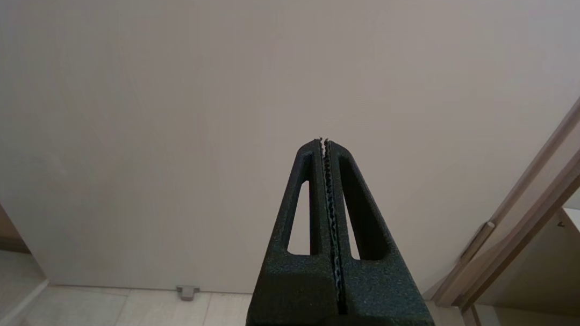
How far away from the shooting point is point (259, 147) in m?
0.564

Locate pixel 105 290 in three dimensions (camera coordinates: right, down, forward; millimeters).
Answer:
(-462, 319, 839)

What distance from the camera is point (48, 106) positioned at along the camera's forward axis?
51.1 cm

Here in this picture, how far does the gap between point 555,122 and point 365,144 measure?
0.292 meters

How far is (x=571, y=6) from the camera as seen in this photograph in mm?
424

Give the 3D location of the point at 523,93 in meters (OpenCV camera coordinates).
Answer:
(0.340, -0.102, 0.502)

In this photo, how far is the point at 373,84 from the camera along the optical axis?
0.493 meters

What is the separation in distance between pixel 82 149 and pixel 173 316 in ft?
1.533

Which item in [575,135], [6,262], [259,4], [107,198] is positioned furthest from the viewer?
[6,262]

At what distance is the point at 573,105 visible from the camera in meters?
0.508

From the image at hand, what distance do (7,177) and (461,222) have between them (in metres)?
0.863

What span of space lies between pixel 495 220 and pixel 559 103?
259mm

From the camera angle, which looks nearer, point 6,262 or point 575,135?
point 575,135

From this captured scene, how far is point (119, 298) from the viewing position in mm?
827

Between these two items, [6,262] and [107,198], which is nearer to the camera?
[107,198]

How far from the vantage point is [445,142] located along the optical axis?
561 mm

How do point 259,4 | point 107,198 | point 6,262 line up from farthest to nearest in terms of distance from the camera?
point 6,262 > point 107,198 > point 259,4

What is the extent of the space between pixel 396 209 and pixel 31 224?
73.3 centimetres

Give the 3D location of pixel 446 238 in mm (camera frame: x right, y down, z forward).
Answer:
(333, 162, 729)

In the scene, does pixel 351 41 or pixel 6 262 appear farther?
pixel 6 262

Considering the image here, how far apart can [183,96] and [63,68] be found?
165 millimetres

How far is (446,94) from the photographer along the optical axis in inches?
19.84

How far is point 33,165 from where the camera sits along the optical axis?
1.924ft
